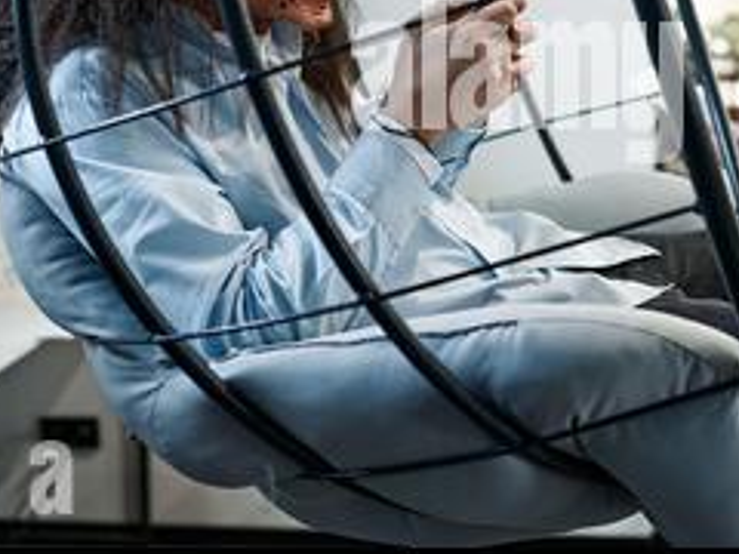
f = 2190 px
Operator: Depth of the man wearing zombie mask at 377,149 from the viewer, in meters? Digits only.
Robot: 1.97
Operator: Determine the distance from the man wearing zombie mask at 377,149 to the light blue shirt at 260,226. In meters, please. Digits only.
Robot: 0.15
